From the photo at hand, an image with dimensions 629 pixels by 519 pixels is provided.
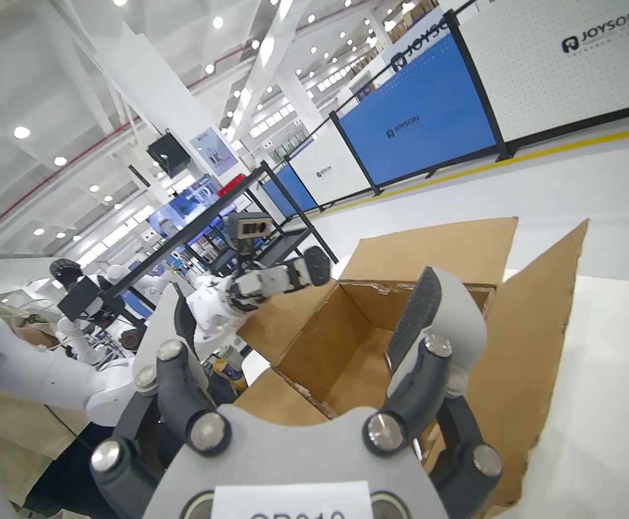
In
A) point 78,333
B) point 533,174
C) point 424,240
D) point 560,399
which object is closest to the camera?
point 560,399

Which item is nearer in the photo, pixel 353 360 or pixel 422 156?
pixel 353 360

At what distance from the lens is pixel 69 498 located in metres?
0.58

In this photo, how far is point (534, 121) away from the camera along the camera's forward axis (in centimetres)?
161.7

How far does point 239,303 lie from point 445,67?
2.46m

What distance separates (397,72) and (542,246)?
1.90 metres

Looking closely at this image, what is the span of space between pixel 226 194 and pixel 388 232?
164.7cm

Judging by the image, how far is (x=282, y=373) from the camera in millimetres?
455

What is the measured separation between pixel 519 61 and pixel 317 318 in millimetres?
2287

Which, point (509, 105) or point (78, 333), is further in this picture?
point (509, 105)

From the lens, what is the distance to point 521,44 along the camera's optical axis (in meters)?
1.34

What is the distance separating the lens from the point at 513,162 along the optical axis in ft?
5.85

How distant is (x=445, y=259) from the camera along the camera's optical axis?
0.36m

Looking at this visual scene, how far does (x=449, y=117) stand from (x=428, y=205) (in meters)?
0.81

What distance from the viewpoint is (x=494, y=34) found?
1404 mm

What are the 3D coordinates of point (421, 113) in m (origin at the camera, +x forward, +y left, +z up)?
(2.146, -1.104, 1.424)

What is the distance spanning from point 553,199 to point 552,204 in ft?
0.17

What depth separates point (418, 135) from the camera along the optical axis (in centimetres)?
232.1

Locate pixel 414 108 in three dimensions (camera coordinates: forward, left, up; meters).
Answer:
(2.153, -1.038, 1.475)

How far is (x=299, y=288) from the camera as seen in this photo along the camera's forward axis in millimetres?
362

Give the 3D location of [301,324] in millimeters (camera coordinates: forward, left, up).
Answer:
(495, 7, -127)

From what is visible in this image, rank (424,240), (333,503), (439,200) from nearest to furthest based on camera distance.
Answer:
(333,503), (424,240), (439,200)
